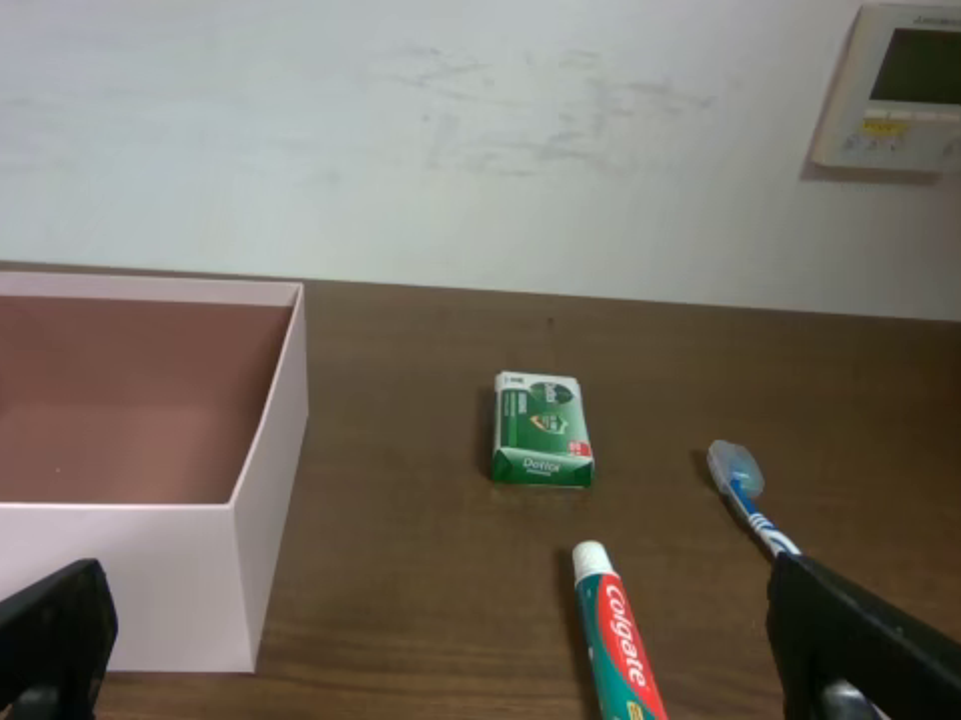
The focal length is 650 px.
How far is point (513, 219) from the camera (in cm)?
59.9
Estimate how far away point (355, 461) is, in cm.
38.9
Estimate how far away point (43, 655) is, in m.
0.08
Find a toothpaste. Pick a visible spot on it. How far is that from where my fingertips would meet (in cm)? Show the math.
Where the fingertips would meet: pixel (423, 596), depth ~ 9.5 cm
Toothpaste: pixel (619, 661), depth ~ 25.8 cm
Ahead = object depth - fingertip depth = 25.8 - 9.5 = 16.3 cm
Right of the fingertips ~ 7.8 cm
Down from the fingertips ~ 8.6 cm
Straight-line distance = sqrt(ahead**2 + right**2 + down**2) = sqrt(16.3**2 + 7.8**2 + 8.6**2) = 20.0 cm
